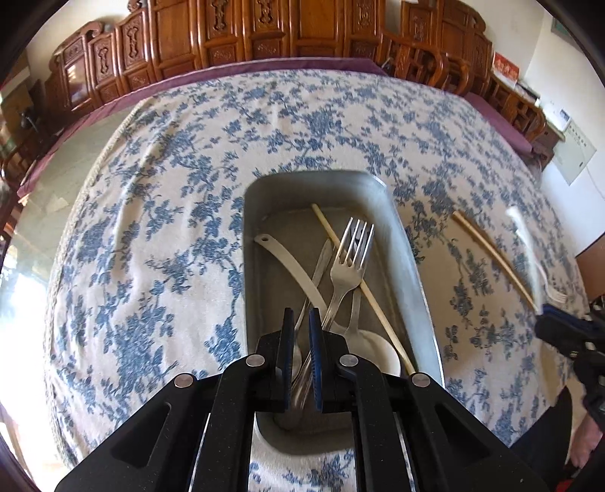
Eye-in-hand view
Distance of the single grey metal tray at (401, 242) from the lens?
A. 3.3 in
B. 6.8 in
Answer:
B
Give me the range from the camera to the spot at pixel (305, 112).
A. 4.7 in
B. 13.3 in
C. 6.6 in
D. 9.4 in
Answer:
B
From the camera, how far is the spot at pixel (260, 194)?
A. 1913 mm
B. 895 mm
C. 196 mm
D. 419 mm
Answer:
C
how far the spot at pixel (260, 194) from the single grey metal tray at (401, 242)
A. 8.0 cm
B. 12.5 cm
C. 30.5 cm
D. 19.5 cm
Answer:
B
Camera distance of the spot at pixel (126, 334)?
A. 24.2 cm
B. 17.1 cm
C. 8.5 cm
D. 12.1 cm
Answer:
B
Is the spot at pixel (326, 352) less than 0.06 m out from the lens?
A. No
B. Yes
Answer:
A
